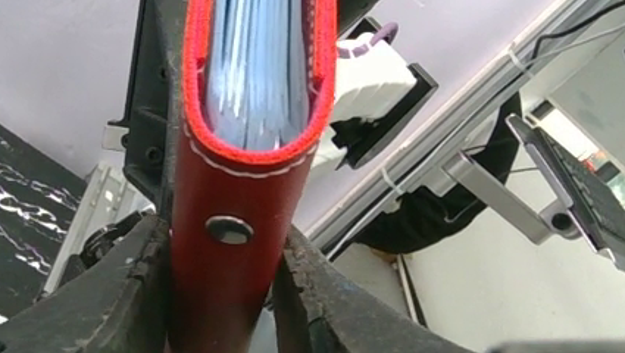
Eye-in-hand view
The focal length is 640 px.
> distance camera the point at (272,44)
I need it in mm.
It's 95 millimetres away.
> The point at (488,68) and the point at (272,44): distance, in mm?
Straight line: 726 millimetres.
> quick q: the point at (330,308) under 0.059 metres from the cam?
Nope.
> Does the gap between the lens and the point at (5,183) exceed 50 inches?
Nope.
